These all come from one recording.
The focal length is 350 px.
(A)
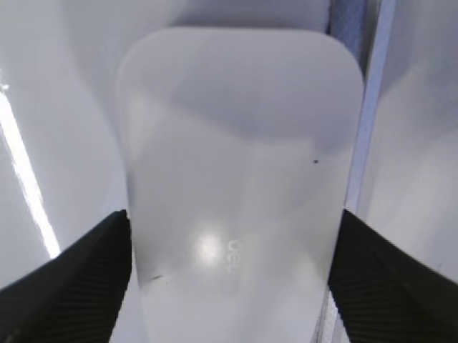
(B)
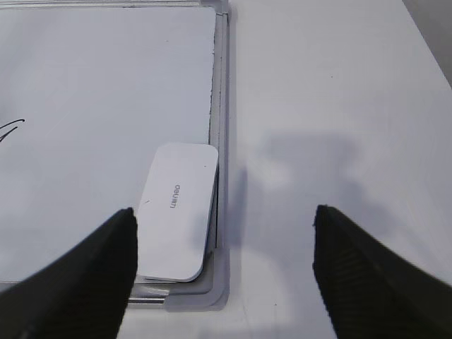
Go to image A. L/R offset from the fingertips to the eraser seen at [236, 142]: 0.1in to the right
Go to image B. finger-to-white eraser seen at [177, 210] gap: 7.1in
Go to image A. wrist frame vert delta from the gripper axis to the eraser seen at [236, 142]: 1.4in up
